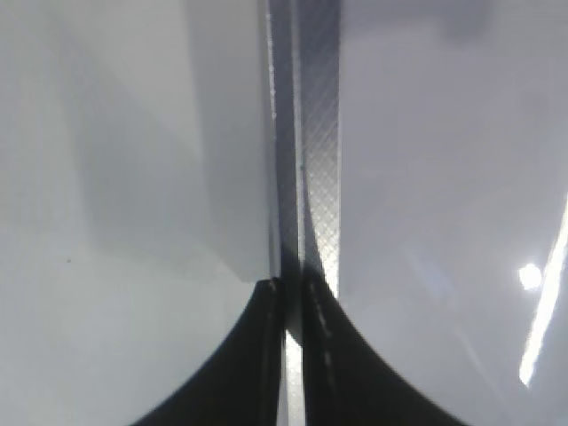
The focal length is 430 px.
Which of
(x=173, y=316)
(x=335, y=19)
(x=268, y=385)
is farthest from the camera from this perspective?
(x=173, y=316)

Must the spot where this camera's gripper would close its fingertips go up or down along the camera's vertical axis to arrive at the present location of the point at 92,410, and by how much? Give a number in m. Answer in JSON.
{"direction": "down", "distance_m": 0.042}

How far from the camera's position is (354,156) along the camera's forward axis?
118 mm

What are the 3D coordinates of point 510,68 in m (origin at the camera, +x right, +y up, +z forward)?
(0.054, 0.032, 0.106)

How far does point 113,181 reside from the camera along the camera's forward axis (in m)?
0.118

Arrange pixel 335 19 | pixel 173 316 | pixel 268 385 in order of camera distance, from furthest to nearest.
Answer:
pixel 173 316 > pixel 335 19 > pixel 268 385

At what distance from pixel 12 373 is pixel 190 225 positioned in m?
0.085

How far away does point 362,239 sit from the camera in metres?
0.129

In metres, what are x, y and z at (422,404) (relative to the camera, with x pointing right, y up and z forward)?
(0.021, -0.031, 0.067)

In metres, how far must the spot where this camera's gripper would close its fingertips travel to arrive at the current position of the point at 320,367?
0.041

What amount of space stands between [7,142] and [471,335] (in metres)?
0.149

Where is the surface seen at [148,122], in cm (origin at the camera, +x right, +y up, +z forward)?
(-3.5, 2.0, 11.1)

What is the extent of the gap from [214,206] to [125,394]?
8.0cm

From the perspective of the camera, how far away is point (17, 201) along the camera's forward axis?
0.120 meters

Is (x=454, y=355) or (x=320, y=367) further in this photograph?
(x=454, y=355)

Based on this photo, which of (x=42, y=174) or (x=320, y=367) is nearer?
(x=320, y=367)

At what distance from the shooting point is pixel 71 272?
0.130 m

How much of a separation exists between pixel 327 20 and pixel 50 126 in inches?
2.90

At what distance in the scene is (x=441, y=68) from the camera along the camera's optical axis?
0.106 metres

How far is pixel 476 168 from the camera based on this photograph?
0.385 ft

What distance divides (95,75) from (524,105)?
0.106 meters

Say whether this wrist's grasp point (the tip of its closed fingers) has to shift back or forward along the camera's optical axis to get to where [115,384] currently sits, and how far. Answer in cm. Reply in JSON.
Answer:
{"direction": "forward", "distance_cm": 3.0}

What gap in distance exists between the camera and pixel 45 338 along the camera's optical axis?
0.141m

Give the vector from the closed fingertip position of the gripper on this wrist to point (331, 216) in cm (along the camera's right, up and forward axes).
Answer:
(1.1, 2.8, 0.5)

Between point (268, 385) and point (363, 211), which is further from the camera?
point (363, 211)

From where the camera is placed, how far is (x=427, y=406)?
6.7 centimetres

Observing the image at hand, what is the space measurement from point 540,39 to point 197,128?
0.085 m
